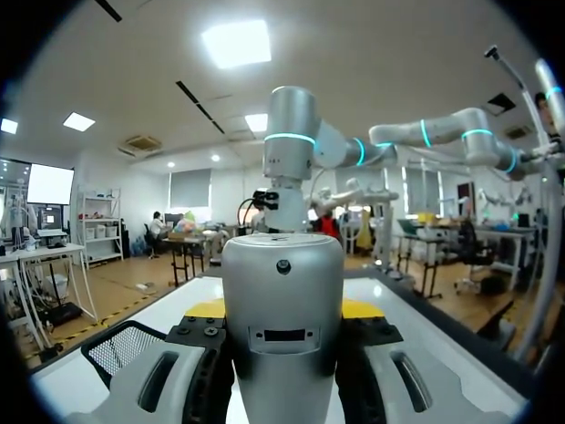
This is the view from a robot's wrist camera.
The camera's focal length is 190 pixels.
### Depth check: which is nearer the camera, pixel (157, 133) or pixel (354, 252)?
pixel (157, 133)

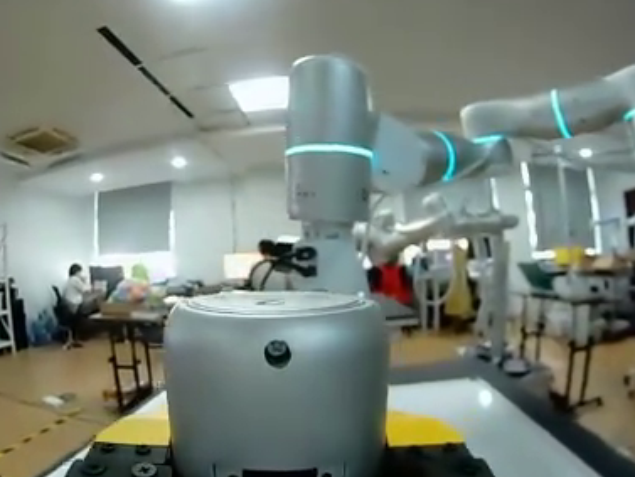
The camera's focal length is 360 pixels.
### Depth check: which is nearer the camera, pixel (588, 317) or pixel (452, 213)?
pixel (452, 213)

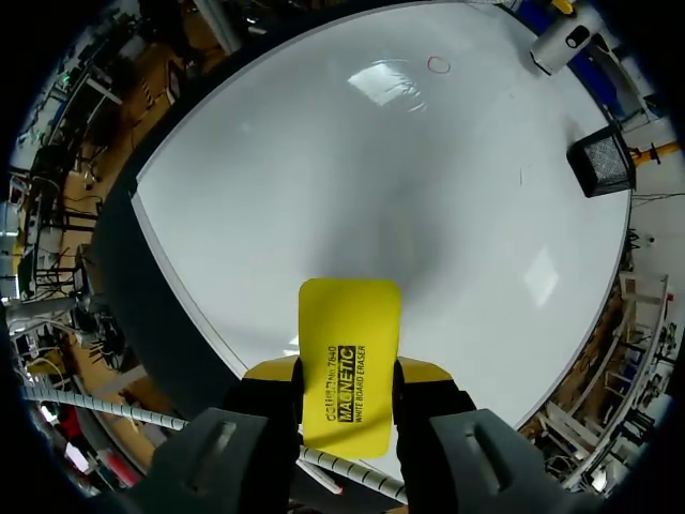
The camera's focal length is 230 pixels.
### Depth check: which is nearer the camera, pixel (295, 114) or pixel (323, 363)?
pixel (323, 363)

